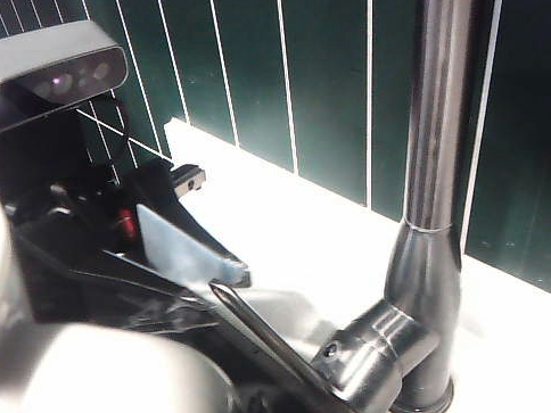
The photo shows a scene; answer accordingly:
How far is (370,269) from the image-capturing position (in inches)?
15.45

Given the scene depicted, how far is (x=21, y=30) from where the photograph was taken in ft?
2.61

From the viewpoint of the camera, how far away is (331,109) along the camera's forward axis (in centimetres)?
38.9

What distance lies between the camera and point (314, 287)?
41.4 cm

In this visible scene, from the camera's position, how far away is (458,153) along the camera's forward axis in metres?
0.23

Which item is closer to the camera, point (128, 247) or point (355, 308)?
point (128, 247)

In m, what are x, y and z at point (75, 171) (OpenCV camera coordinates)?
(-0.097, -0.017, 0.255)

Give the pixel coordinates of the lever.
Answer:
(278, 352)

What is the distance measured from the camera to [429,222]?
245 mm

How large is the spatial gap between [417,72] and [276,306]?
242 mm

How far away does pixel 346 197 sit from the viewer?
42.6 centimetres

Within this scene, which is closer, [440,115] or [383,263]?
[440,115]

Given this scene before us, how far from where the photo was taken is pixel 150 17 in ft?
1.69

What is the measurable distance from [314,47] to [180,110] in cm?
23.5

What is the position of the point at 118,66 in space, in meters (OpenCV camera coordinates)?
(-0.067, -0.060, 0.225)

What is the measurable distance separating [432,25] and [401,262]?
0.390ft

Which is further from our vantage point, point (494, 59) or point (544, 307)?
point (544, 307)

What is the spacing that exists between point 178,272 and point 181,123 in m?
0.35
